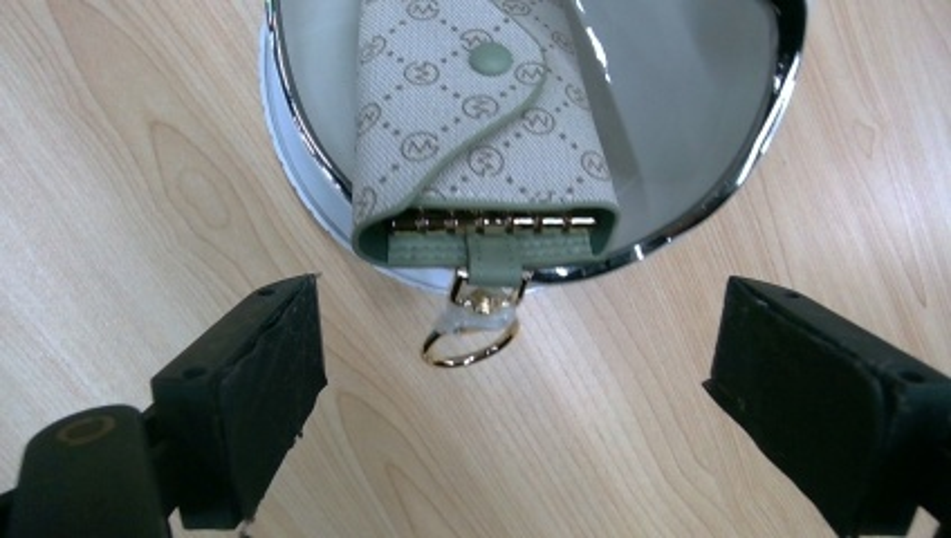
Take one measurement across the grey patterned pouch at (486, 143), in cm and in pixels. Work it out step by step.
Real span ≈ 5.8 cm
Opposite edges: (357, 143), (599, 143)
Span in pixels = 599 - 357 = 242 px
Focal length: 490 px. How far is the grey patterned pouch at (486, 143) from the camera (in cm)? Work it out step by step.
Distance = focal length * real span / span in pixels = 490 * 5.8 / 242 = 11.7 cm
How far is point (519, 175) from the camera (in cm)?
11.1
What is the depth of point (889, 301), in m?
0.260
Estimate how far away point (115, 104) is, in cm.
17.5
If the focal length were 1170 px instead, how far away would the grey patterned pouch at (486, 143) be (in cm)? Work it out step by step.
Distance = focal length * real span / span in pixels = 1170 * 5.8 / 242 = 28.0 cm
